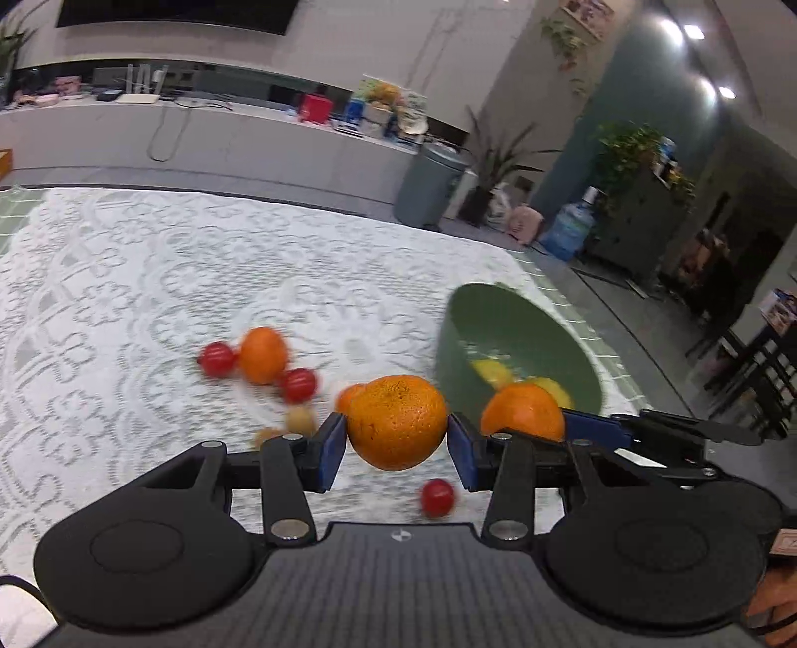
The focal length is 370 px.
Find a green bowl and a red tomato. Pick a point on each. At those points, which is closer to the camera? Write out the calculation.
Green bowl: pixel (523, 334), depth ≈ 45.2 cm
Red tomato: pixel (437, 496), depth ≈ 26.5 cm
Comparison: 26.5 < 45.2
Answer: red tomato
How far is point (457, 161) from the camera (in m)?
1.586
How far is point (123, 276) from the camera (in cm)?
31.8
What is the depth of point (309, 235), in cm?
51.9
